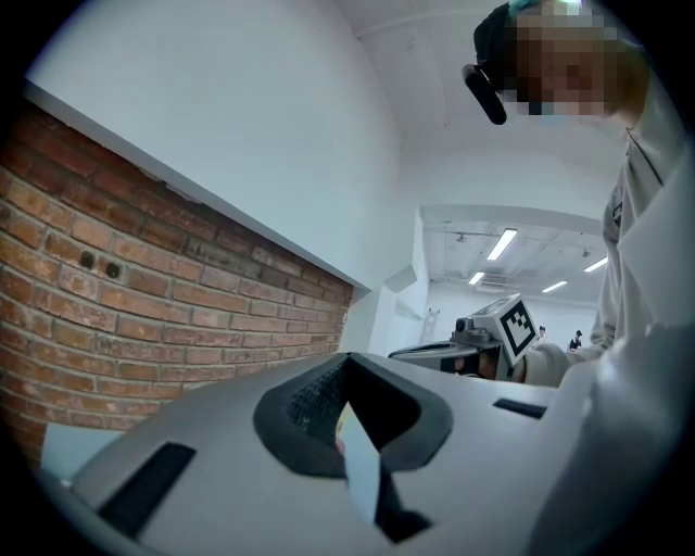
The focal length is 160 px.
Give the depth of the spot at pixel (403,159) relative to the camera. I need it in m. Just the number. 1.370
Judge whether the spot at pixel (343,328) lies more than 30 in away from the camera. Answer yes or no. Yes.
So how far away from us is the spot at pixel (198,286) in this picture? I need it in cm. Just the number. 35.1
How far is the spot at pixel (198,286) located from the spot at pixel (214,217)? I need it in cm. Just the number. 19.2
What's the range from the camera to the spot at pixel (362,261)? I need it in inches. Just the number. 33.6
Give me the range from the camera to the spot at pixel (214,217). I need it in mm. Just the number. 367
